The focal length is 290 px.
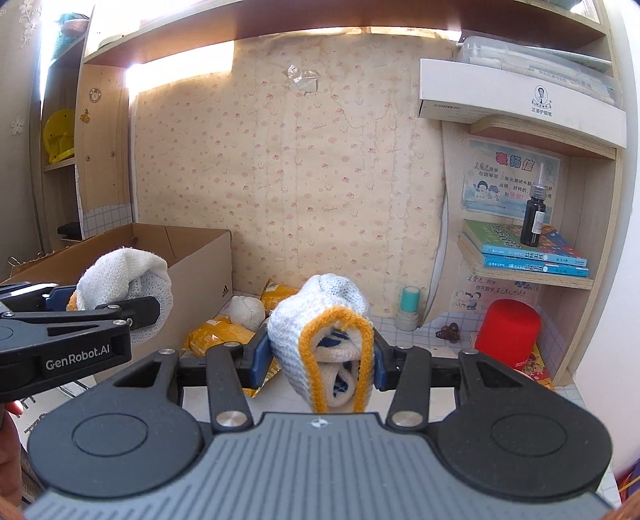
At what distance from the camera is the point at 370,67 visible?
0.335m

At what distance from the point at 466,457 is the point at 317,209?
1.324ft

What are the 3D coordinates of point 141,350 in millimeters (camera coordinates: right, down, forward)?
(-188, 94, 262)

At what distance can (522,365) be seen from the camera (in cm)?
28.1

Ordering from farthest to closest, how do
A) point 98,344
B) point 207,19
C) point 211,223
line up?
point 211,223, point 207,19, point 98,344

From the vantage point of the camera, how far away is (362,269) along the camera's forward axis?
0.445 m

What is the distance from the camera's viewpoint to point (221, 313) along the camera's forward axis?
0.447 m

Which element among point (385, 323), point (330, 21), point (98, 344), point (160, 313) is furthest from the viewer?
point (385, 323)

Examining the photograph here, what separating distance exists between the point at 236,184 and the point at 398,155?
9.79 inches

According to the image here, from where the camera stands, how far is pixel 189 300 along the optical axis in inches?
14.01

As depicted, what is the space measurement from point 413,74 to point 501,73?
0.557 ft

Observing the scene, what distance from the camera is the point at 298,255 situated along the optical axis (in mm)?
463

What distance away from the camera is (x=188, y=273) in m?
0.346

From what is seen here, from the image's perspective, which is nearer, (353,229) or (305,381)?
(305,381)

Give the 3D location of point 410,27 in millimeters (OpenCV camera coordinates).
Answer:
(120, -314, 297)

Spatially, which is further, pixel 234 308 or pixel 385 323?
pixel 385 323

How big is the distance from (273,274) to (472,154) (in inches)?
13.87

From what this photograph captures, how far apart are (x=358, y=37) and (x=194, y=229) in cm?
39.2

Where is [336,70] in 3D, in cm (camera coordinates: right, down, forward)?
(2.1, -26.1, 35.0)

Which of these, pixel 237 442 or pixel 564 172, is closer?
pixel 237 442

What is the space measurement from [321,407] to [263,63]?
17.38 inches

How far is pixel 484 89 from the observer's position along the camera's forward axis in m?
0.192

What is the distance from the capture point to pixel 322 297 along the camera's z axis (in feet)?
0.375
